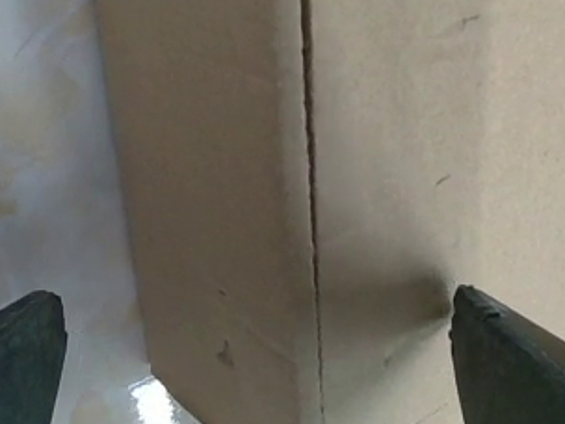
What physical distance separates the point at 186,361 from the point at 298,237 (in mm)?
61

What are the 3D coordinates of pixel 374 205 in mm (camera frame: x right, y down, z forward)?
(16, -1, 126)

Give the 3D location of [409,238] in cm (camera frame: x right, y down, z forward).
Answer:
(2.3, 0.5, 13.6)

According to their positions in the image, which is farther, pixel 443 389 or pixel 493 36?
pixel 443 389

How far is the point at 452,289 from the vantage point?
15.1 centimetres

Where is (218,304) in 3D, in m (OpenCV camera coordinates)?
(-0.013, 0.018, 0.143)

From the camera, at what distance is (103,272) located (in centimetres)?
16.8

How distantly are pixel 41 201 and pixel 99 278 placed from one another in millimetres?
25

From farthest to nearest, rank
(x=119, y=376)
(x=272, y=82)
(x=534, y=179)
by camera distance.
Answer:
1. (x=119, y=376)
2. (x=534, y=179)
3. (x=272, y=82)

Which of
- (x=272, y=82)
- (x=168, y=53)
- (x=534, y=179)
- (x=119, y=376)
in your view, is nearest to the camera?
(x=272, y=82)

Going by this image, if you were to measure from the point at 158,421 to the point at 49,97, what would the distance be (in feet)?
0.305

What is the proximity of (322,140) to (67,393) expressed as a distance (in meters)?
0.098

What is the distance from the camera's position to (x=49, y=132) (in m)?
0.149

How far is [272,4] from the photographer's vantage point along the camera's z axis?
0.334 ft

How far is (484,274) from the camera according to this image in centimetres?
15.8

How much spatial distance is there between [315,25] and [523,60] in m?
0.057

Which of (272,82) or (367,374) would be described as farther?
(367,374)

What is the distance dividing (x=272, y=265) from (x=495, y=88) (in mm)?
56

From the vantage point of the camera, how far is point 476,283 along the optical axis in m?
0.157

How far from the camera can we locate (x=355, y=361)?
136mm

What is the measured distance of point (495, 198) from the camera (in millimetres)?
151

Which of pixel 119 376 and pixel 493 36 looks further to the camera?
pixel 119 376

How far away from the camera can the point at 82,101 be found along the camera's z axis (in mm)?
152
